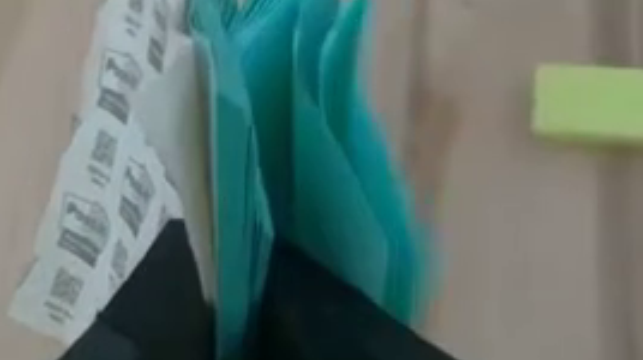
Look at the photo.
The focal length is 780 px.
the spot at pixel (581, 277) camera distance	205 mm
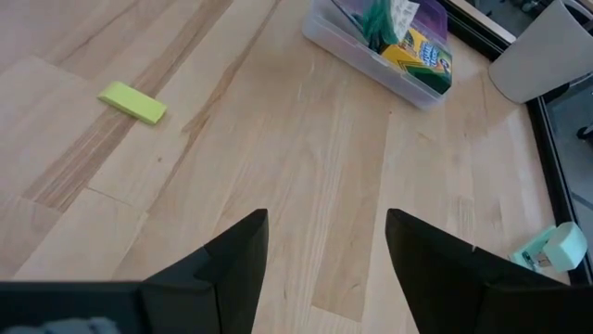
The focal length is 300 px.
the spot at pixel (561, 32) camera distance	454 mm
